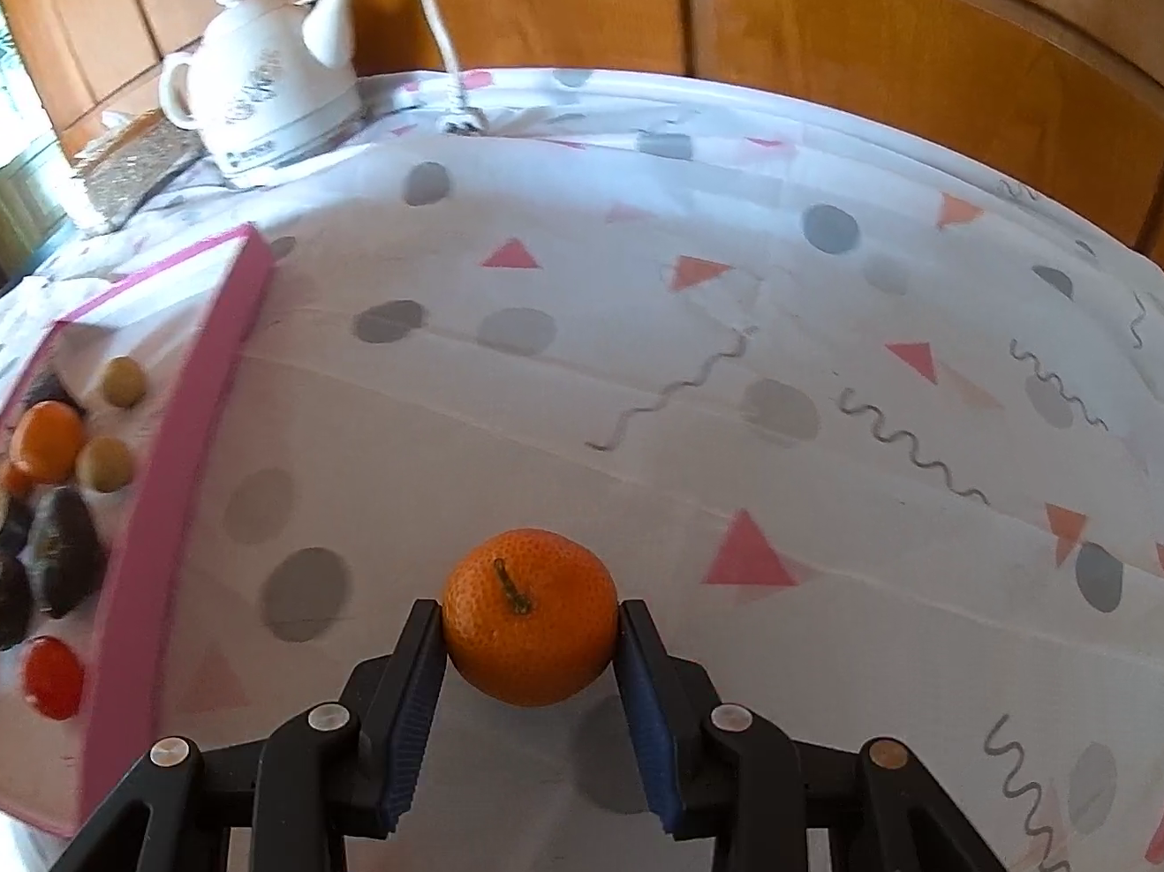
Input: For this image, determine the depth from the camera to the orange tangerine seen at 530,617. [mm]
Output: 104 millimeters.
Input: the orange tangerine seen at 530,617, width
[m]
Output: 0.036 meters.
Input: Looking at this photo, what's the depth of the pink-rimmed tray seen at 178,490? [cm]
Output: 16.8 centimeters.
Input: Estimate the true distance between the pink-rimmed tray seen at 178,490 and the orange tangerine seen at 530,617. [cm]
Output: 14.3 centimeters.
